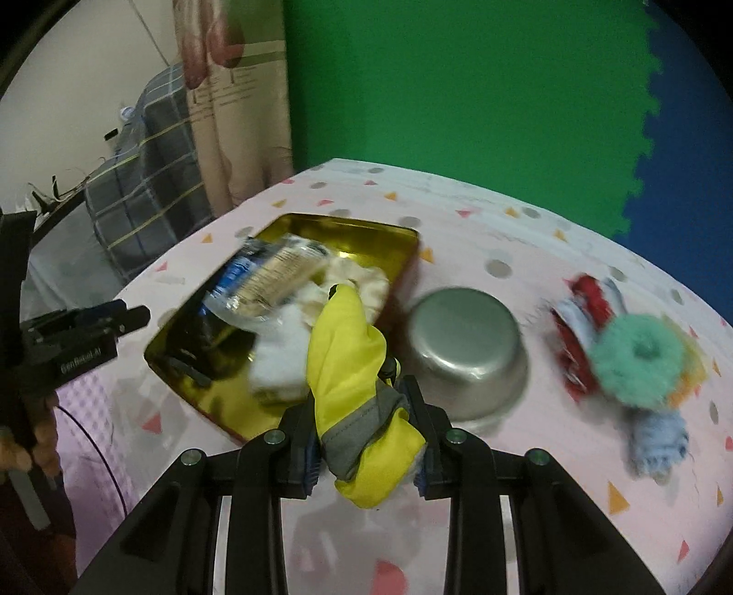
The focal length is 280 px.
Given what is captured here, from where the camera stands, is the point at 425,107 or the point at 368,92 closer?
the point at 425,107

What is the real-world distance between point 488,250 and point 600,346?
0.194m

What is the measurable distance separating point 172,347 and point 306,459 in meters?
0.217

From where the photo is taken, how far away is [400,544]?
0.417ft

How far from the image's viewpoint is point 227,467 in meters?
0.065

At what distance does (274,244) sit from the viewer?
0.910ft

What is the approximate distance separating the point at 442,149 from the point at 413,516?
1.782ft

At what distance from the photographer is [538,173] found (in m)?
0.361

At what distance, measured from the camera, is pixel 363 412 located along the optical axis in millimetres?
82

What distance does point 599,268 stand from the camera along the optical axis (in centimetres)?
27.8

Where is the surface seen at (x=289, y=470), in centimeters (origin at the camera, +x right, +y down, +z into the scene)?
(-2.1, 4.4, 6.7)

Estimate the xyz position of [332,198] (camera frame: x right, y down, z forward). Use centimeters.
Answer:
(-5.3, -18.7, 44.2)

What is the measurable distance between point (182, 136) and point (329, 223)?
69.5cm

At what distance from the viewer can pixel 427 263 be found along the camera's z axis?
306 millimetres

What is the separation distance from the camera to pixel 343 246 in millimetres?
320

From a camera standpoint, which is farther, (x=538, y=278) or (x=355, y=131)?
(x=355, y=131)

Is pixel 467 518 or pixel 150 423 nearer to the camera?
pixel 467 518
